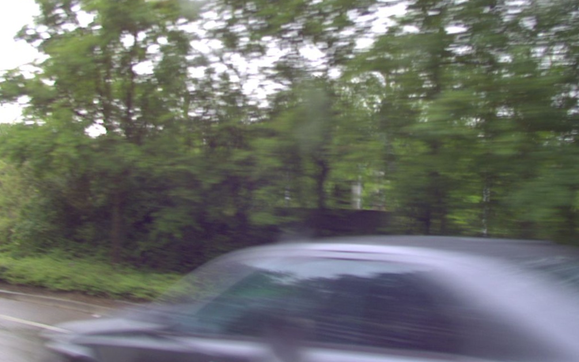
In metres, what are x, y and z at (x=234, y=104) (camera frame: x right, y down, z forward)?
(-0.96, -1.29, 10.11)

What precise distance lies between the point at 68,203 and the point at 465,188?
961cm

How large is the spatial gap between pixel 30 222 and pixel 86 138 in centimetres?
629

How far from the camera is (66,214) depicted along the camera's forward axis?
49.0ft

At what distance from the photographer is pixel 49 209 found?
14.1 meters

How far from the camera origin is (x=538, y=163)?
6935 mm

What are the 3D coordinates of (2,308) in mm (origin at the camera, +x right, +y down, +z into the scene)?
(-5214, 2248, 10074)

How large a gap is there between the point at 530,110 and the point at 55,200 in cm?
1119

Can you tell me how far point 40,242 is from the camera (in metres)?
14.4

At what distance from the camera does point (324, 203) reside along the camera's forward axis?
10.9 m

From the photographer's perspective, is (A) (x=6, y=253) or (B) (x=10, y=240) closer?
(A) (x=6, y=253)

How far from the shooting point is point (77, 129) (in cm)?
1000

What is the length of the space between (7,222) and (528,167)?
45.3ft

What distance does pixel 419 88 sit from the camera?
7.13 metres

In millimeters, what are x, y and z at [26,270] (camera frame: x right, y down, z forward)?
(-5611, 1856, 11904)

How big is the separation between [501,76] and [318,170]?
510 cm

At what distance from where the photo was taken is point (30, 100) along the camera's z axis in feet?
43.2

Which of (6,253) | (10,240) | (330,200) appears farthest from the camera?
(10,240)

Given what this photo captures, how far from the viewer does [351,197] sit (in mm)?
11709

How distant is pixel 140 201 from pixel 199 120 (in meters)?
2.48

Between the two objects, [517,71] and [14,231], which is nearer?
[517,71]

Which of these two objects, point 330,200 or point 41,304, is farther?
point 330,200

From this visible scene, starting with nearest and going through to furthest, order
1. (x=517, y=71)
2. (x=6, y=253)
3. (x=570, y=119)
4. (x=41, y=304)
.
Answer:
(x=517, y=71) → (x=570, y=119) → (x=41, y=304) → (x=6, y=253)
